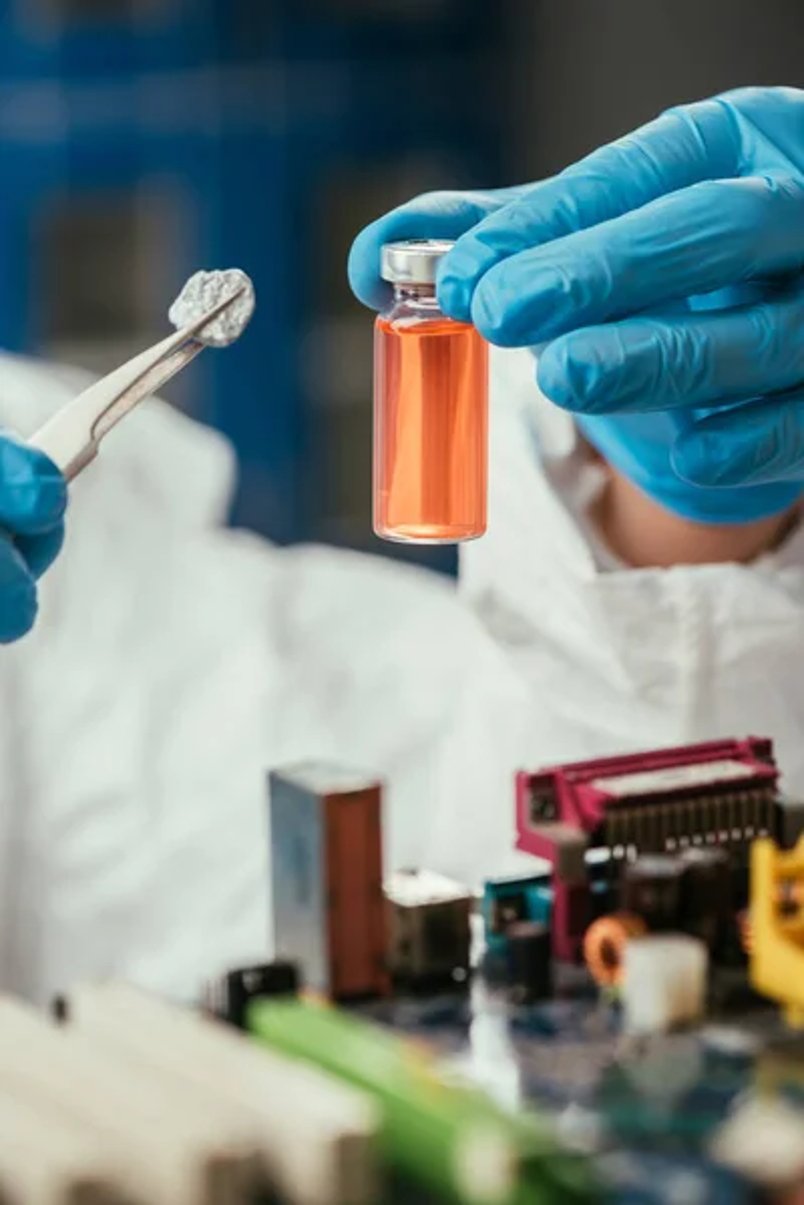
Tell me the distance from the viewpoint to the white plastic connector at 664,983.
About 21.4 inches.
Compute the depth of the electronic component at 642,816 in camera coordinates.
About 23.3 inches.
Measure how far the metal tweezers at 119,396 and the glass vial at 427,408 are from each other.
About 2.3 inches.
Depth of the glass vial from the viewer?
About 22.9 inches.
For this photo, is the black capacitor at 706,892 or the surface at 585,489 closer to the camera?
The black capacitor at 706,892.
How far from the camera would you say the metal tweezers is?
About 22.6 inches.
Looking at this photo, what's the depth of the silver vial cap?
About 22.4 inches.
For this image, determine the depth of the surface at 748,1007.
About 22.0 inches.
